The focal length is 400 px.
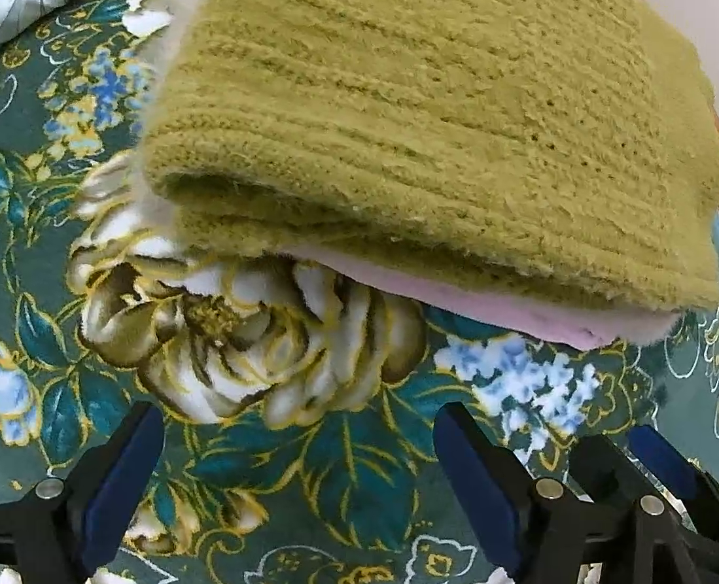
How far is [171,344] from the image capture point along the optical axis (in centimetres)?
23.6

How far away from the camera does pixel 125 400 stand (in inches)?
8.91

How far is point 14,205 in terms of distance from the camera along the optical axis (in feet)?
0.74

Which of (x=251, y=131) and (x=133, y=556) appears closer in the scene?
(x=251, y=131)

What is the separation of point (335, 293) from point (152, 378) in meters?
0.13

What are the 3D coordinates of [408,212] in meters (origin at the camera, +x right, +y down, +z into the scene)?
(0.014, -0.022, 0.109)

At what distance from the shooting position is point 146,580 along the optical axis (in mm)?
209

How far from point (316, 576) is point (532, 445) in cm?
18.0

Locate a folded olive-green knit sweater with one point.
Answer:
(416, 73)

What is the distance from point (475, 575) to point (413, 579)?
0.05 m

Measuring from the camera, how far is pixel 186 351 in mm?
237

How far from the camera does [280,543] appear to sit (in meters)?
0.23

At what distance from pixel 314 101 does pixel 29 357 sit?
27.0 centimetres

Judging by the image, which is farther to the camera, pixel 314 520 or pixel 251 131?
pixel 314 520

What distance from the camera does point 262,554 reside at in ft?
0.75

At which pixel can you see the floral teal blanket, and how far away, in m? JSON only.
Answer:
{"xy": [298, 504], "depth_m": 0.236}

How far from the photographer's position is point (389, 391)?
0.25 meters

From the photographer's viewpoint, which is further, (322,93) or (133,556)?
(133,556)

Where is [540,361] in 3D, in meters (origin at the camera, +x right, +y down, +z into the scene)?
(0.133, 0.049, 0.270)
